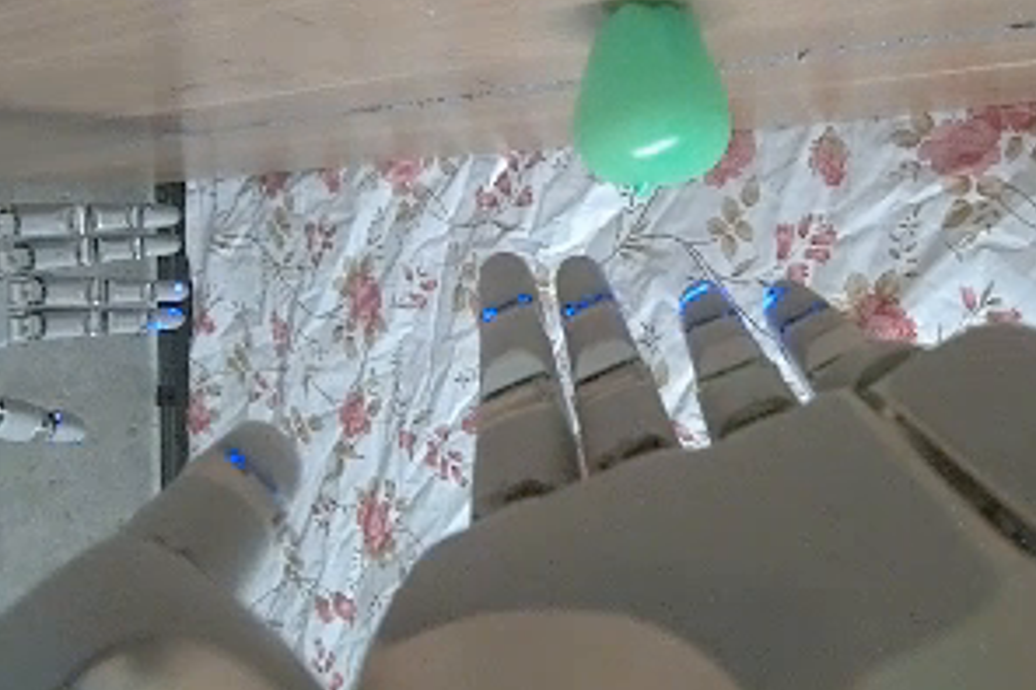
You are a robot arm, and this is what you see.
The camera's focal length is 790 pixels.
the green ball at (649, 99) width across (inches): 2.4
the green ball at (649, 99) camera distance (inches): 13.0
